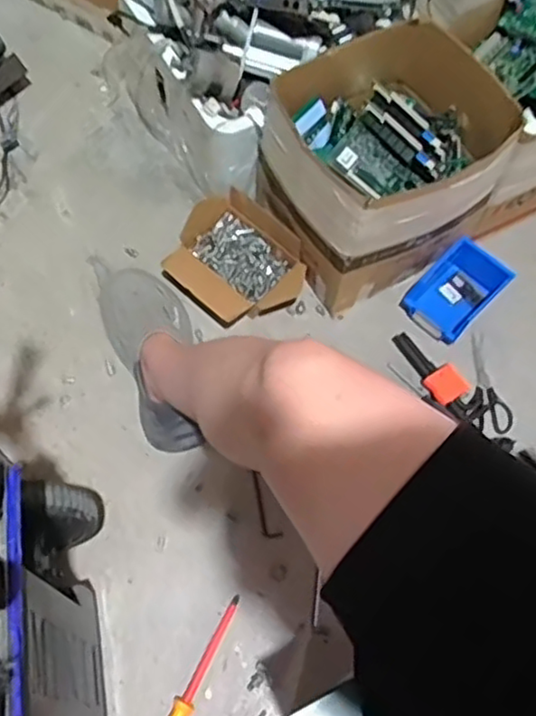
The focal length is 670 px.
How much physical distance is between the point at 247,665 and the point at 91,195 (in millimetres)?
804

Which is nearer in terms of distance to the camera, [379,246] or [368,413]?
[368,413]

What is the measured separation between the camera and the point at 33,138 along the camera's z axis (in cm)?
120.3

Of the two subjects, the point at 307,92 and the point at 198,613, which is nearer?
the point at 198,613

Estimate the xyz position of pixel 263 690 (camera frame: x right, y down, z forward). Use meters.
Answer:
(-0.006, 0.433, 0.863)

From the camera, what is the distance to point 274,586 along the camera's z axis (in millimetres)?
921

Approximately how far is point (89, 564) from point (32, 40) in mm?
1002

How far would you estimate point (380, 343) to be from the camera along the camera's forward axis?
1.077 m

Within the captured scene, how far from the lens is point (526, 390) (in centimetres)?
106.5

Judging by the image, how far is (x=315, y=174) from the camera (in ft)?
2.905

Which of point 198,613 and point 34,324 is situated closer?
point 198,613

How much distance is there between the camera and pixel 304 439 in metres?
0.527

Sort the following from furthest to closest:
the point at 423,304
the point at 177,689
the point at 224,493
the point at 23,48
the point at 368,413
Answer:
the point at 23,48 > the point at 423,304 > the point at 224,493 > the point at 177,689 > the point at 368,413

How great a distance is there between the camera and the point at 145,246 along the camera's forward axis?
44.61 inches

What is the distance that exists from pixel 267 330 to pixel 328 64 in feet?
1.327

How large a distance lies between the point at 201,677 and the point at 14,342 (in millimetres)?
581

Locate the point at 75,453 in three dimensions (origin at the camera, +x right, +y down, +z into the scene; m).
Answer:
(-0.290, 0.143, 0.995)

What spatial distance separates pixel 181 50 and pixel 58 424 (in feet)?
1.986

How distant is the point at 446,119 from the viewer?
1006 millimetres

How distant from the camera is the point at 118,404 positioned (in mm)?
1024

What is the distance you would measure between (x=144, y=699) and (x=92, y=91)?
40.32 inches

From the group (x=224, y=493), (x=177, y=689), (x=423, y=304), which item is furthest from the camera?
(x=423, y=304)

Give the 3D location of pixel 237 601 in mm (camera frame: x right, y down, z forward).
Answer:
(-42, 334, 909)
